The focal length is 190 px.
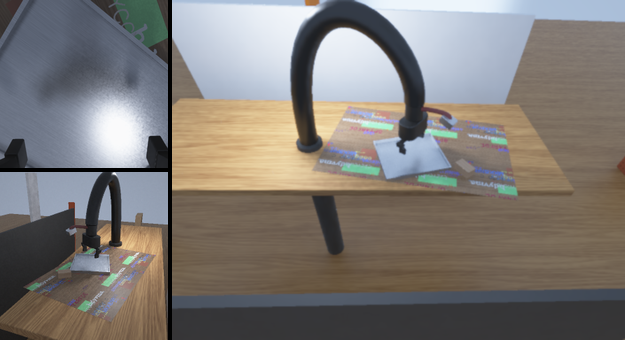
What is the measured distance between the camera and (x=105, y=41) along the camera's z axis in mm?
177

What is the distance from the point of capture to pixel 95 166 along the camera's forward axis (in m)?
0.229

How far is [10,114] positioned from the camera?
0.203 metres

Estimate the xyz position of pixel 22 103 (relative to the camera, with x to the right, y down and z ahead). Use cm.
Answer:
(-6.4, 2.1, 19.9)

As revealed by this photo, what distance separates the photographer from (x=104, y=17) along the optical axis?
0.159m

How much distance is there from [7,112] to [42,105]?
0.039 metres

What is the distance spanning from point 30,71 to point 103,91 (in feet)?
0.251

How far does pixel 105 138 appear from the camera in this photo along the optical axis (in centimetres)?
21.5

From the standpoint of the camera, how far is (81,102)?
0.652 ft

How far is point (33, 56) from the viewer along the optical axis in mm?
181

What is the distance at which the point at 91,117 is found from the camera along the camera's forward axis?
20.5 cm

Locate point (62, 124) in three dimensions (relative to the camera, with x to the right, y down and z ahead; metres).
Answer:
(-0.024, 0.045, 0.208)

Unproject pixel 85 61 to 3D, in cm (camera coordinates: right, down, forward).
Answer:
(0.2, -2.2, 18.3)

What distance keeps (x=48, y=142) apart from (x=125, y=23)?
0.498ft

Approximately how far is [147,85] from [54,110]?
0.101 m

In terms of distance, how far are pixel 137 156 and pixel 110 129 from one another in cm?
5.1

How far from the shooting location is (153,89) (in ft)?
0.636
